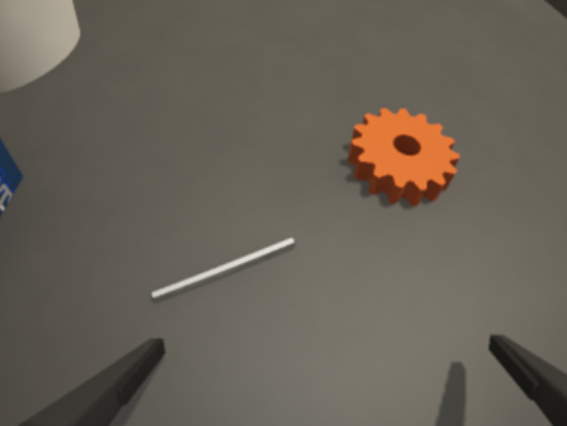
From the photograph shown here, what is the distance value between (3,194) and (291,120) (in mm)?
126

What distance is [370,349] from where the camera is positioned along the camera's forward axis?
11.3 cm

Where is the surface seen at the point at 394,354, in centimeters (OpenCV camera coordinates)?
(3.2, 4.3, 11.2)

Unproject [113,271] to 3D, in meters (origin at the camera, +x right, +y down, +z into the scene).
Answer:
(-0.057, 0.020, 0.125)

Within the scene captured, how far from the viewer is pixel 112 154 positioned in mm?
154

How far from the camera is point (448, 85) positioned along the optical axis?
0.188 metres

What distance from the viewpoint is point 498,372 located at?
0.352 feet

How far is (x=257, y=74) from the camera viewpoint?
0.606 feet

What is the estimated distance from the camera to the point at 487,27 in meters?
0.232

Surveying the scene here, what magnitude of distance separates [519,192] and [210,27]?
7.28 inches

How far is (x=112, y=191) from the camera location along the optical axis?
144 millimetres

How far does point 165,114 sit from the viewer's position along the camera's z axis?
0.168m

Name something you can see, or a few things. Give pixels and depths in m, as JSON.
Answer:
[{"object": "gear", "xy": [400, 168], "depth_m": 0.140}]

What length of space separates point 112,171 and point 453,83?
0.171 meters
